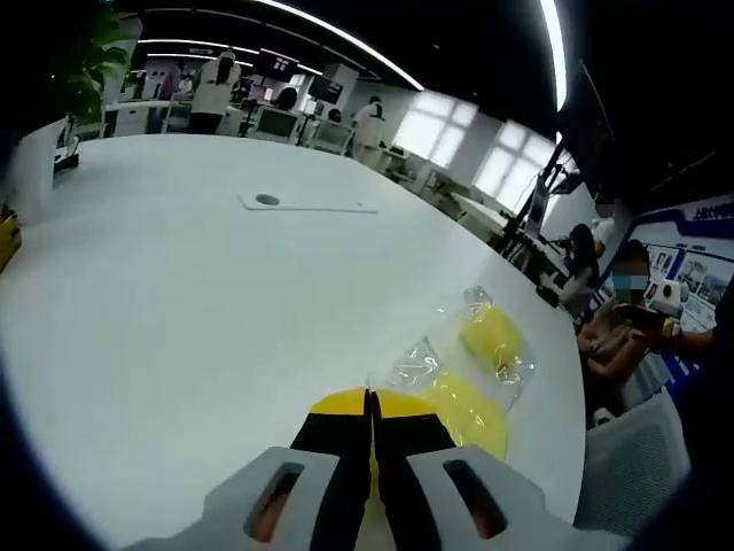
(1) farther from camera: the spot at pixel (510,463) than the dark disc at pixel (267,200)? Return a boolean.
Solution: false
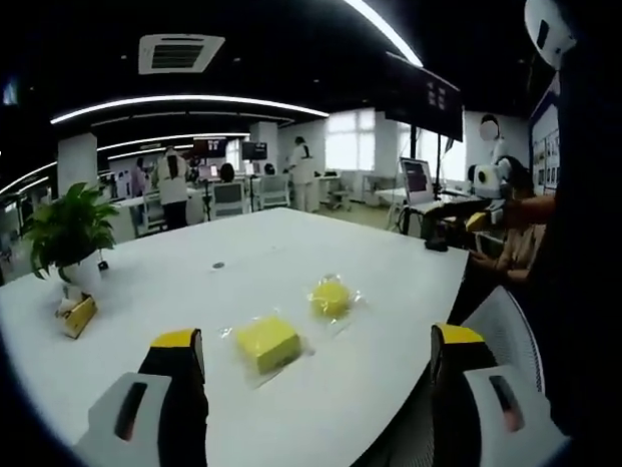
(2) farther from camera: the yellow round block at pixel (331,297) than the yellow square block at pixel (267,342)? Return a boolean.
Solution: true
